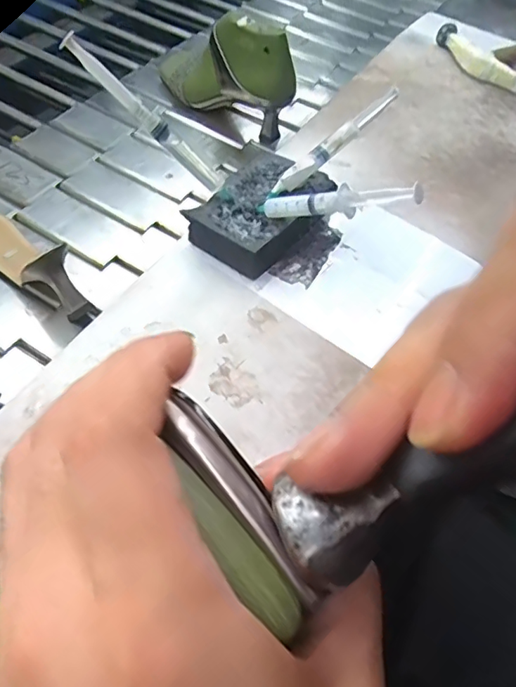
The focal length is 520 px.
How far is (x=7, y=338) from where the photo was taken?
46.8cm

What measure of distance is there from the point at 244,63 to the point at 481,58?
321 mm

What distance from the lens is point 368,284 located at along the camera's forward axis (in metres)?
0.47

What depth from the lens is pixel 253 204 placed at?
468 millimetres

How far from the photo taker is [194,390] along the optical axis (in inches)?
15.24

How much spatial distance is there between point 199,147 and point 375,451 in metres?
0.61

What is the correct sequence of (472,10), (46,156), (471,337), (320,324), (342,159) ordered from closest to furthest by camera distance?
(471,337) < (320,324) < (342,159) < (46,156) < (472,10)

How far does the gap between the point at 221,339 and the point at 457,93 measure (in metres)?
0.50

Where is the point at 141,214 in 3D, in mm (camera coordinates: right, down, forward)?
(-128, -141, 570)

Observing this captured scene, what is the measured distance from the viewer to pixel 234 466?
126mm

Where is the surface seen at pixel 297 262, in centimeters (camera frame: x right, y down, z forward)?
(3.5, -7.4, 47.2)

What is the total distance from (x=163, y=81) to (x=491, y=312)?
0.74m

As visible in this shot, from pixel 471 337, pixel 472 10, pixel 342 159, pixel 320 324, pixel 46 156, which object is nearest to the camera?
pixel 471 337

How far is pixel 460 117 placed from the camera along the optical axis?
63.9 cm

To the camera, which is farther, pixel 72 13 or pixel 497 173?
pixel 72 13

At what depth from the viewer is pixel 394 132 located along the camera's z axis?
60.7 centimetres

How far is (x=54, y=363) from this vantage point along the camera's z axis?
0.40m

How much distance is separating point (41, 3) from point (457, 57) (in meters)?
0.66

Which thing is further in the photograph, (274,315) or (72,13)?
(72,13)

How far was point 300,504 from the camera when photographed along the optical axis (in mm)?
115

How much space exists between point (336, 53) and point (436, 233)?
1.633 ft

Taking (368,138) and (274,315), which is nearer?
(274,315)

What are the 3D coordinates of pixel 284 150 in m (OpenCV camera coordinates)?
(0.032, -0.234, 0.630)
